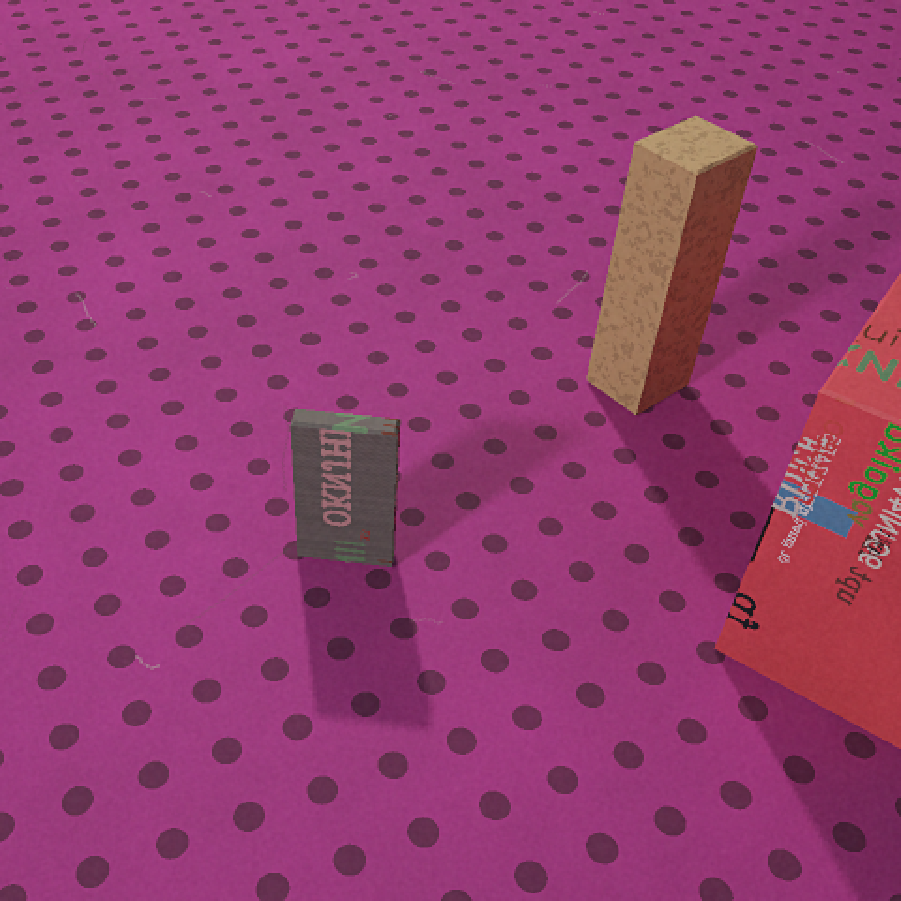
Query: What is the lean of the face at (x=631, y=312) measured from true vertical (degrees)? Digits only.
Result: 0
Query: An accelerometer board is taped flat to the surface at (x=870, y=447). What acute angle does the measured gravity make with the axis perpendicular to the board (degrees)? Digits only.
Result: 90
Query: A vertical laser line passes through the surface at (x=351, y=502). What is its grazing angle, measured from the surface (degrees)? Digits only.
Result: 0
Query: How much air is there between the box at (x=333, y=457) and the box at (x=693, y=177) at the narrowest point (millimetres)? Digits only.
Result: 96
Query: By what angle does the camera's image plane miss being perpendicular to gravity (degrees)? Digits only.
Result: 46
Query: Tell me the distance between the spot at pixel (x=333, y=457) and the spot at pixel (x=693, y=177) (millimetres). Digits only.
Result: 120
